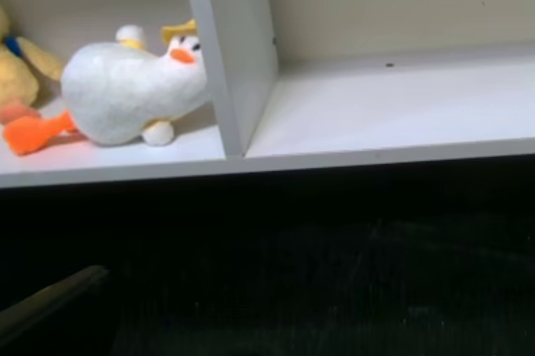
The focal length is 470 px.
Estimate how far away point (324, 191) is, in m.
0.43
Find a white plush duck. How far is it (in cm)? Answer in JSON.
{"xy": [133, 89], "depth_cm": 32.9}
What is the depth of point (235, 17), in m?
0.33
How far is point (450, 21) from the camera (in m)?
0.46
